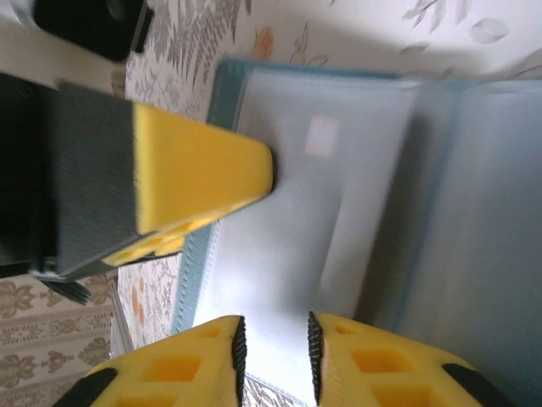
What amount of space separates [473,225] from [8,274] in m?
0.146

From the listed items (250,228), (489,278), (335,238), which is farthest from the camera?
(250,228)

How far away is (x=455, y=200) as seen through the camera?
8.2cm

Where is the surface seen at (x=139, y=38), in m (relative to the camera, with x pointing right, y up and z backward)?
(-0.060, 0.074, -0.147)

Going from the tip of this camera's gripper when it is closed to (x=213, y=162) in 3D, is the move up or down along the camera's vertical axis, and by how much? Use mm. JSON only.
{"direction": "up", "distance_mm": 47}

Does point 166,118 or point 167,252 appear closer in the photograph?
point 166,118

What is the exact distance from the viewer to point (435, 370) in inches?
2.37

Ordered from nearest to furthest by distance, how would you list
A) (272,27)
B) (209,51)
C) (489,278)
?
(489,278)
(272,27)
(209,51)

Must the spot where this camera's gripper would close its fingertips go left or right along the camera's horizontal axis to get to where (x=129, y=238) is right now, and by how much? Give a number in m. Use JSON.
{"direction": "left", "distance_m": 0.038}

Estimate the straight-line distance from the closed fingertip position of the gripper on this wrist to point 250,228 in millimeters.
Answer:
46

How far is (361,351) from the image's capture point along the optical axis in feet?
0.227

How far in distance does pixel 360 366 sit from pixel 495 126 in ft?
0.200

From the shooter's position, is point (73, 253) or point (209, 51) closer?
point (73, 253)

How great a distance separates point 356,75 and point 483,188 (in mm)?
52

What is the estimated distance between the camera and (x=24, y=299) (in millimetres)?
553

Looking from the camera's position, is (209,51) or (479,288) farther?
(209,51)

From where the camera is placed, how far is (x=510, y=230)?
72mm

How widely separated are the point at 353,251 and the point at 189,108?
0.190 m

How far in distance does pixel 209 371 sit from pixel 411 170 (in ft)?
0.233

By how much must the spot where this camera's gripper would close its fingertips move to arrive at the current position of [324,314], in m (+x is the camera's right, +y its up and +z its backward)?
(0.012, 0.006, 0.006)

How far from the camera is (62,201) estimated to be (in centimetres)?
9.6

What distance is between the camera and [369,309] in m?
0.101

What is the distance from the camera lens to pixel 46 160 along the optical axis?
0.353 ft

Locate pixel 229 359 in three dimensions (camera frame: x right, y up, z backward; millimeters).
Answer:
(-10, -34, -72)

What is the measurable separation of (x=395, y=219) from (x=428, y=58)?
1.75 inches

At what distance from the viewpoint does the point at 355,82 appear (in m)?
0.103

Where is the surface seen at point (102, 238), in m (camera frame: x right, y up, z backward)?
(-0.046, -0.010, -0.089)
